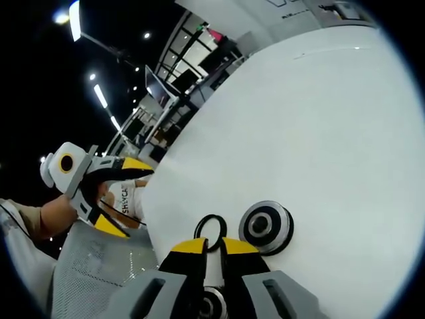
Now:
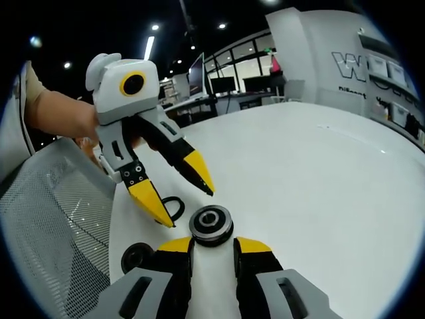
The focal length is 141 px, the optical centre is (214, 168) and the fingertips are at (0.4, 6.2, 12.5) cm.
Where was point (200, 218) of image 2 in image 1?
[250, 228]
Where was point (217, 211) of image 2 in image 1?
[265, 210]
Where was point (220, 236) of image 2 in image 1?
[284, 240]
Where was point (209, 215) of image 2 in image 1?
[258, 221]
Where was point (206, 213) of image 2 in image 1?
[254, 219]
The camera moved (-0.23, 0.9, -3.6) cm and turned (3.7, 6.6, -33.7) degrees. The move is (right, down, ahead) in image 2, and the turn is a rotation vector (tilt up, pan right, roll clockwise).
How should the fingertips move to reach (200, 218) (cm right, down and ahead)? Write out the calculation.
Same point in image 1: (250, 228)
Lens distortion: too large to triangulate
Estimated depth ≈ 13.2 cm
Right of the camera = (x - centre x) * depth / focal length = (200 - 214) * 13.2 / 141 = -1.3 cm
Down from the camera = (y - centre y) * depth / focal length = (218 - 168) * 13.2 / 141 = 4.7 cm
From the fingertips = (right, down, depth) - fingertips = (-1.3, 4.7, 13.2) - (0.4, 6.2, 12.5) = (-1.7, -1.5, 0.7) cm
Would closing now pinch that exact spot? maybe
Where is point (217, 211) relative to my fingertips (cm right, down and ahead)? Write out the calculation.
Same point in image 1: (265, 210)
Lens distortion: too large to triangulate
Estimated depth ≈ 13.7 cm
Right of the camera = (x - centre x) * depth / focal length = (217 - 214) * 13.7 / 141 = 0.3 cm
Down from the camera = (y - centre y) * depth / focal length = (211 - 168) * 13.7 / 141 = 4.2 cm
From the fingertips = (right, down, depth) - fingertips = (0.3, 4.2, 13.7) - (0.4, 6.2, 12.5) = (-0.1, -2.0, 1.2) cm
Would closing now pinch that exact spot? no
